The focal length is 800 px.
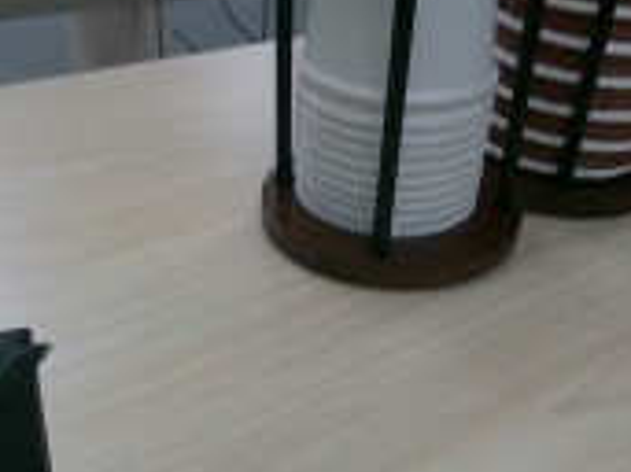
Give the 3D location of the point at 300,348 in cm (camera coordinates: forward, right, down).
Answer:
(26.4, -0.5, 3.7)

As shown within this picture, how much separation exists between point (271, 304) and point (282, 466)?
7.6 centimetres

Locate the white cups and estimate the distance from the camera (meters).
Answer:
[448, 57], 0.272 meters

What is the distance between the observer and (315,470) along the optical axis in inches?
8.64

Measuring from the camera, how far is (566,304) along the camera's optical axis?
11.49 inches

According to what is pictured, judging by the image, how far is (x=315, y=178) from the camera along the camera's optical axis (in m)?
0.304

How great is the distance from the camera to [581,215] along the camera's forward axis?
345 mm

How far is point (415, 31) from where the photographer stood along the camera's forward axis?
0.264 meters

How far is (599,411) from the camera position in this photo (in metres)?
0.244

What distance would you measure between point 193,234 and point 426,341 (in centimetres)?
10.6

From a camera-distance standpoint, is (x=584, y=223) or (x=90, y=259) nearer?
(x=90, y=259)

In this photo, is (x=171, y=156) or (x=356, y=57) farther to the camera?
(x=171, y=156)

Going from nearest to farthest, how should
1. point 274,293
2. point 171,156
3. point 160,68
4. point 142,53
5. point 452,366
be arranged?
point 452,366, point 274,293, point 171,156, point 160,68, point 142,53

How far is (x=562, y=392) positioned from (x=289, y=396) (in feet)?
0.286

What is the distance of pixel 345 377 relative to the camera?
0.826 feet

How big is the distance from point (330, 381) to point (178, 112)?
0.215 m

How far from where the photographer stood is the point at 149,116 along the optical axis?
41.6 cm

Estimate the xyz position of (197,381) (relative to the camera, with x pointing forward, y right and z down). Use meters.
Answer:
(0.248, -0.036, 0.045)
